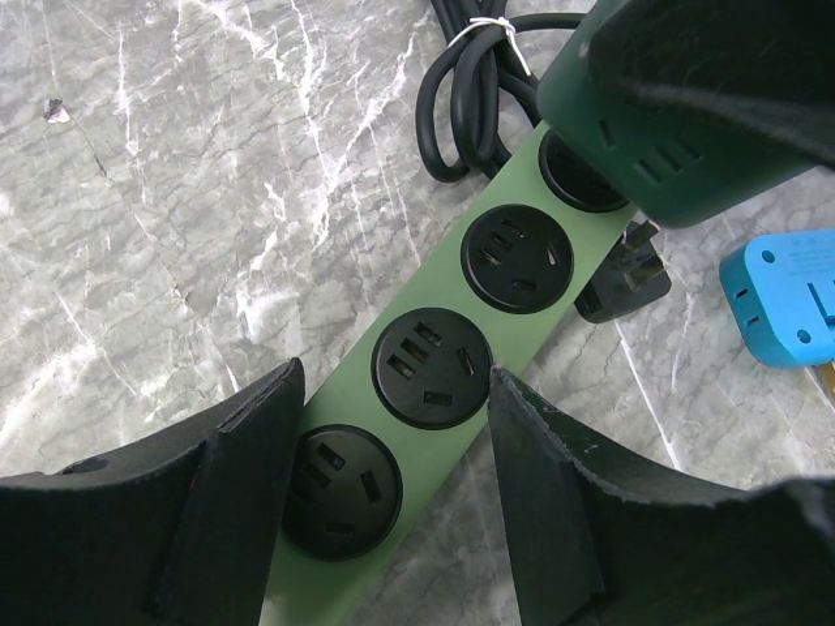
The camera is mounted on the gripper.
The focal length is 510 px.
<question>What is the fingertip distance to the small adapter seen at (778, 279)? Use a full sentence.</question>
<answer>The gap between the jaw tips and the small adapter seen at (778, 279) is about 0.170 m.</answer>
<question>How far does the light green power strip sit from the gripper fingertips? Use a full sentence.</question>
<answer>The separation between the fingertips and the light green power strip measures 0.062 m.</answer>
